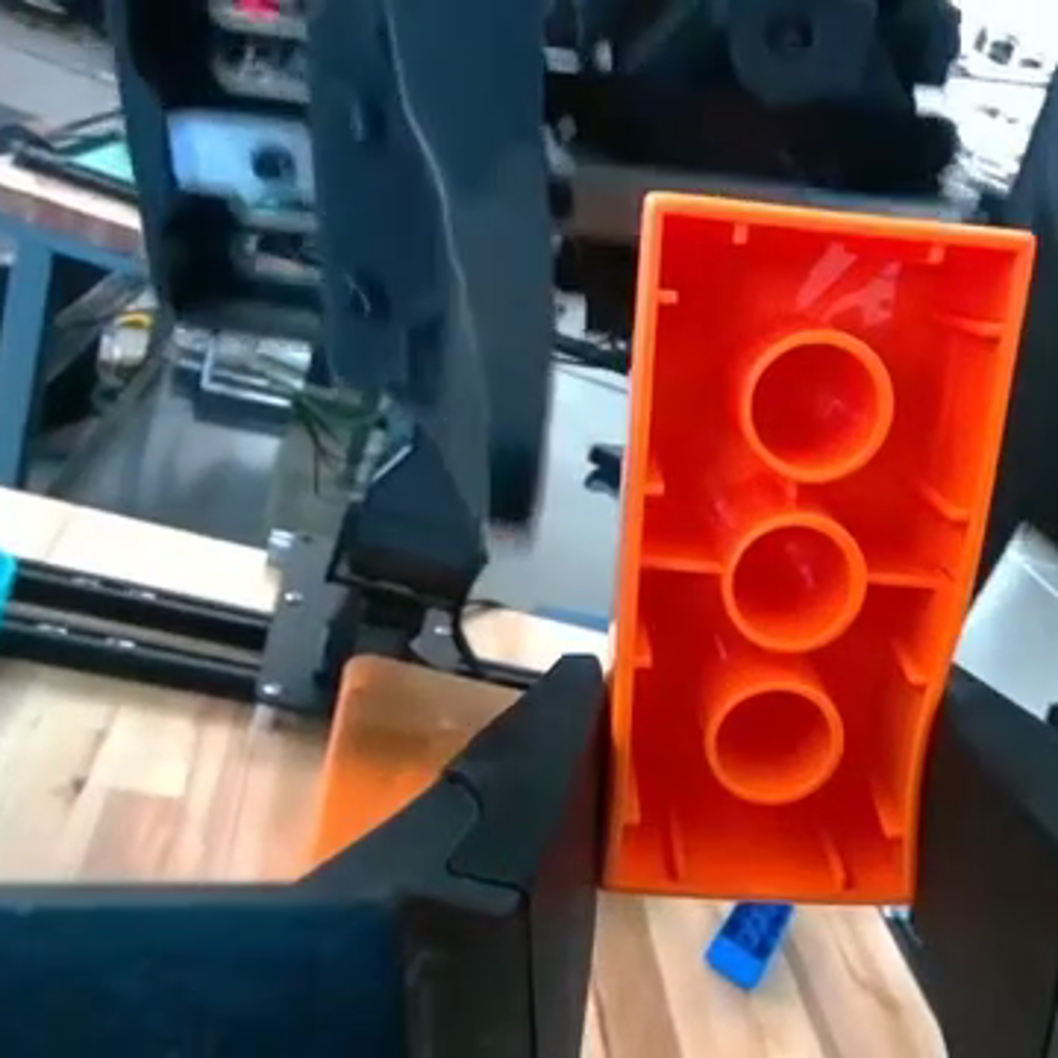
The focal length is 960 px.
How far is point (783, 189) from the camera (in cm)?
14.8
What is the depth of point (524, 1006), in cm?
6.2
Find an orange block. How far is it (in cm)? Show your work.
Pixel: (827, 321)
Opposite edges: (766, 899), (840, 212)
Apparent size = √((840 − 766)² + (899 − 212)²) = 691 px
Physical size ≈ 6.6 cm
Distance from the camera = focal length × physical size ÷ apparent size = 960 × 6.6 ÷ 691 = 9.2 cm
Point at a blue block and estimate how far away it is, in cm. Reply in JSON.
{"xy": [750, 936], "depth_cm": 54.3}
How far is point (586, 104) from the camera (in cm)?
14.7
